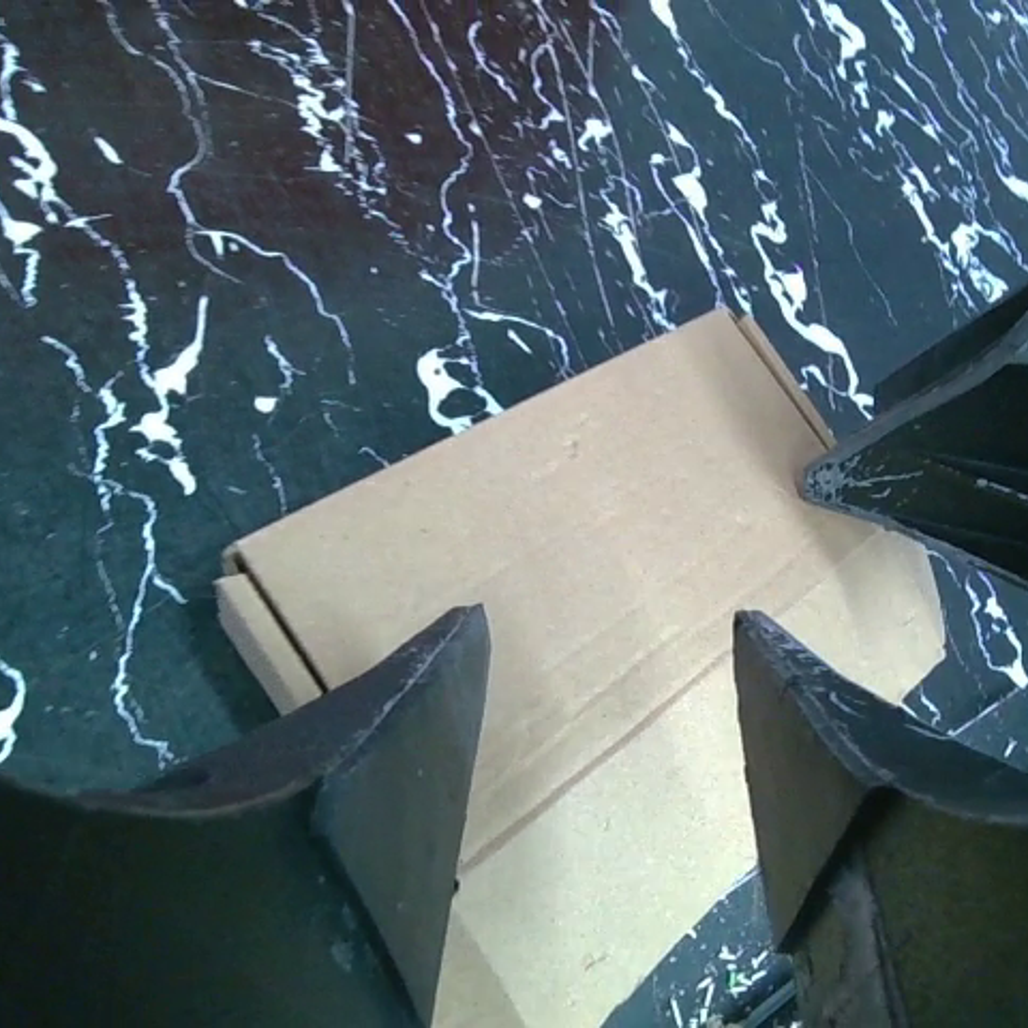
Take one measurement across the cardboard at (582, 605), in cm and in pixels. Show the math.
True size ≈ 13.9 cm
Edges: (485, 421), (731, 885)
Size in the image = √((731 - 485)² + (885 - 421)²) = 525 px
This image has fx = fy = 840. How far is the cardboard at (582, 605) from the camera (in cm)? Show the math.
Distance from the camera = focal length × true size / size in the image = 840 × 13.9 / 525 = 22.2 cm
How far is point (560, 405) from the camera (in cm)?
23.5
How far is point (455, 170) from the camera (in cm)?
31.4
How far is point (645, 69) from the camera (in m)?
0.38
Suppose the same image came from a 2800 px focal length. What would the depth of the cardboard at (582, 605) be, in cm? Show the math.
Distance from the camera = focal length × true size / size in the image = 2800 × 13.9 / 525 = 74.1 cm
